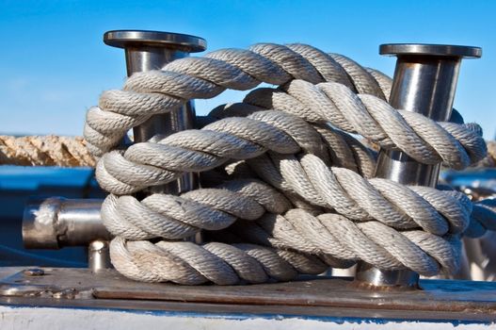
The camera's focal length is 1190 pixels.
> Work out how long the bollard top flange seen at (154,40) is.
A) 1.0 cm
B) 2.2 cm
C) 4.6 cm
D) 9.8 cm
D
